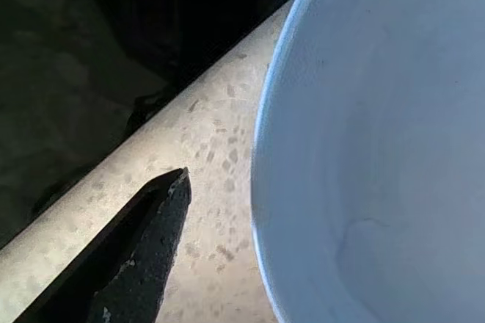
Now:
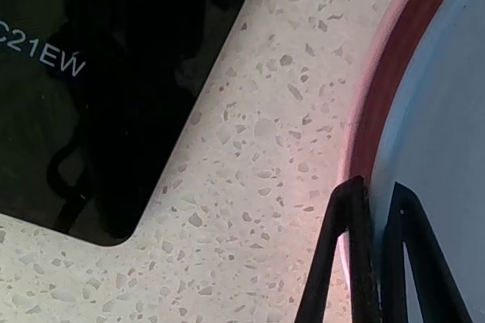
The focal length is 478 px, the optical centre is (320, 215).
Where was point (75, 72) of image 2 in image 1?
out of view
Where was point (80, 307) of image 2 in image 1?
out of view
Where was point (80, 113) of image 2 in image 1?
out of view
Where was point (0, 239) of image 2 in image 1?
out of view
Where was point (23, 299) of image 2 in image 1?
out of view
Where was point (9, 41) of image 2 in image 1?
out of view
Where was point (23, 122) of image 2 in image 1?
out of view
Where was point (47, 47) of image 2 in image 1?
out of view
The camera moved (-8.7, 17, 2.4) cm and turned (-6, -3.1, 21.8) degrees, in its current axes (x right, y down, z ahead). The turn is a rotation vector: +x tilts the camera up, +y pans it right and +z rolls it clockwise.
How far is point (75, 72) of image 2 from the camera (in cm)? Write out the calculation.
In image 1: out of view, so can't triangulate
Depth by eye ~ 12.8 cm
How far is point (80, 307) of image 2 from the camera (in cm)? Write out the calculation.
In image 1: out of view, so can't triangulate
Depth by eye ~ 15.4 cm
